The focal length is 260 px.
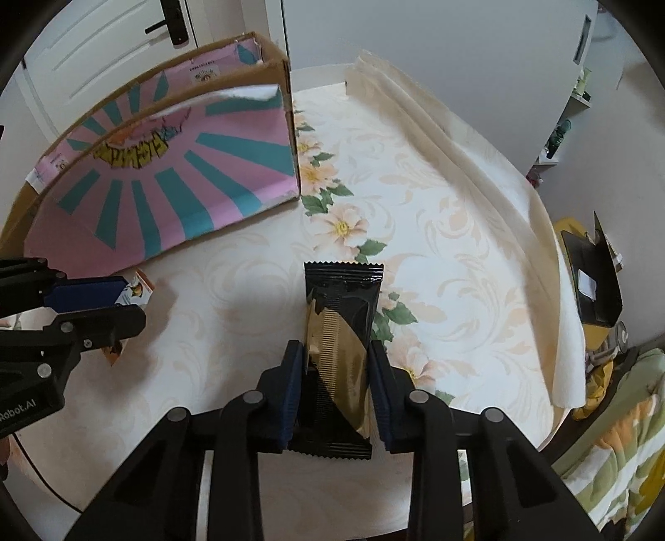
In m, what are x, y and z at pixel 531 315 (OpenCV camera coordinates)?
(0.131, 0.020, 0.131)

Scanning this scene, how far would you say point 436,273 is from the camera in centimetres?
14.6

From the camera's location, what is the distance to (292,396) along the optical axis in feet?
0.28

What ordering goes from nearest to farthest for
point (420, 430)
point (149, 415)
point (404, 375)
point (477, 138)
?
point (420, 430) < point (404, 375) < point (149, 415) < point (477, 138)

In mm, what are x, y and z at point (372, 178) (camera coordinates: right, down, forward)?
(30, -81, 182)

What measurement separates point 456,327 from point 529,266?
7.2 centimetres

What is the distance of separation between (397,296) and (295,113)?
0.750ft

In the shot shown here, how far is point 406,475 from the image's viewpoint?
98 mm

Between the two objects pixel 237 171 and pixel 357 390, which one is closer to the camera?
pixel 357 390

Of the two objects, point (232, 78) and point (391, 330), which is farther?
point (391, 330)

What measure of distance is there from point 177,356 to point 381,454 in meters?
0.13

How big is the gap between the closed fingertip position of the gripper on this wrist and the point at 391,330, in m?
0.03

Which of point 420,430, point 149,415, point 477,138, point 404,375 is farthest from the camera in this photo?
point 477,138

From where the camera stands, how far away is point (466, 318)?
5.25 inches

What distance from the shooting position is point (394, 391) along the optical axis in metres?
0.08

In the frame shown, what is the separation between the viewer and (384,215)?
166 mm

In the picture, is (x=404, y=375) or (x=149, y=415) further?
(x=149, y=415)

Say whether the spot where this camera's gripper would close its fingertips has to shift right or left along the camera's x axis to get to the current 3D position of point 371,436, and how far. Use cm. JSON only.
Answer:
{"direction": "right", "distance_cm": 1.8}

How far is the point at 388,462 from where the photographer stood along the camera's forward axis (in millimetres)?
102

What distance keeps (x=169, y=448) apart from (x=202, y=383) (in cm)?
7.9

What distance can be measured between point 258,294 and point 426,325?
0.318 feet

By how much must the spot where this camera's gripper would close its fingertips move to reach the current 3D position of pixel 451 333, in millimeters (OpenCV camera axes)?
(65, -9, 1)

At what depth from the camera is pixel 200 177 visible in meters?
0.12

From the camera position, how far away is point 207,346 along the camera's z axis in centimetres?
13.2

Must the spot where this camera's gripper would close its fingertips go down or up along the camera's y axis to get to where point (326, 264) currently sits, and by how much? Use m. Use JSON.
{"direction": "up", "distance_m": 0.047}

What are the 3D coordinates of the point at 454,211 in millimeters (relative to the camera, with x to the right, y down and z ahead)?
(89, -54, 167)

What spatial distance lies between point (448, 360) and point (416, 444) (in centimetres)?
7.1
